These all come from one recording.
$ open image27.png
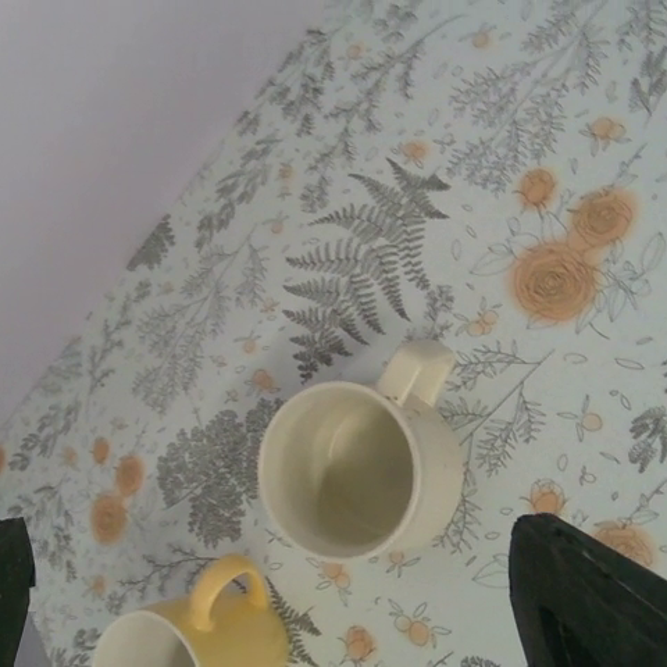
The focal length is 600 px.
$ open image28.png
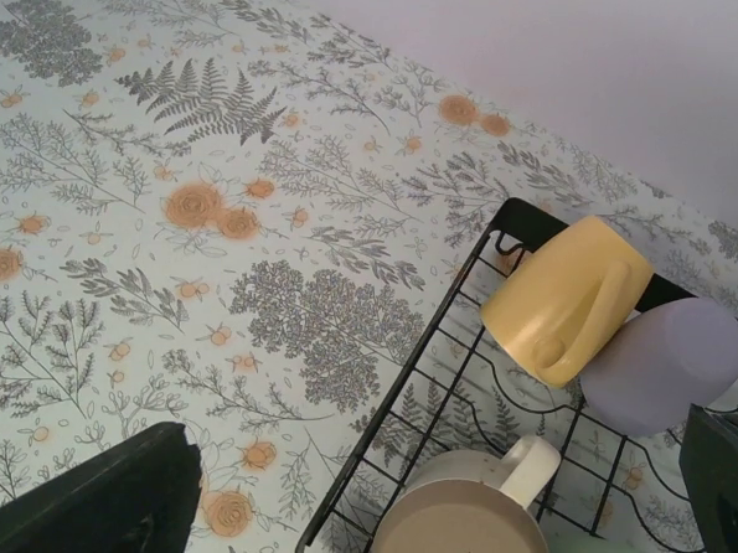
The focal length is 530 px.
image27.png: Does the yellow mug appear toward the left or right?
left
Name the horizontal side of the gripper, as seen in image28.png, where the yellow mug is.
right
